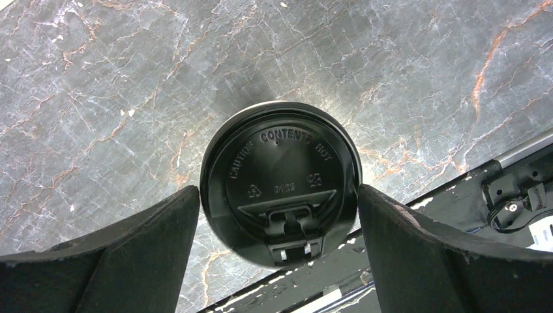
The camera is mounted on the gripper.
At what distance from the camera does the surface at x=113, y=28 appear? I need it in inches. Around 9.1 in
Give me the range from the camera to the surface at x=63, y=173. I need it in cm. Around 25.5 cm
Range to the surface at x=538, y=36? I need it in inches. Around 10.3 in
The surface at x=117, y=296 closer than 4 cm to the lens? No
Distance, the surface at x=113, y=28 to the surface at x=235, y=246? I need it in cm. Around 21.0 cm
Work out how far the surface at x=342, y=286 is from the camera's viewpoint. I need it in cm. Around 30.7 cm
